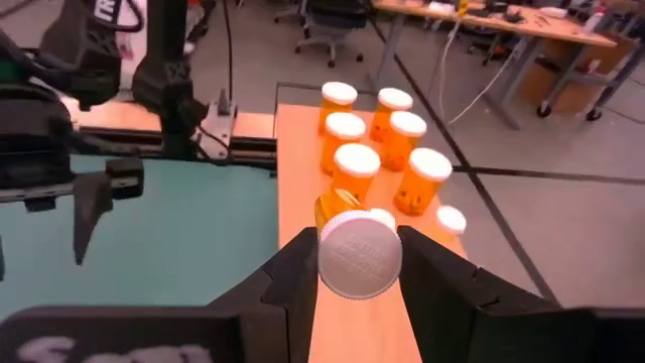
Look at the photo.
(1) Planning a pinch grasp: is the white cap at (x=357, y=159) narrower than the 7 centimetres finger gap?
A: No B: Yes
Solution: B
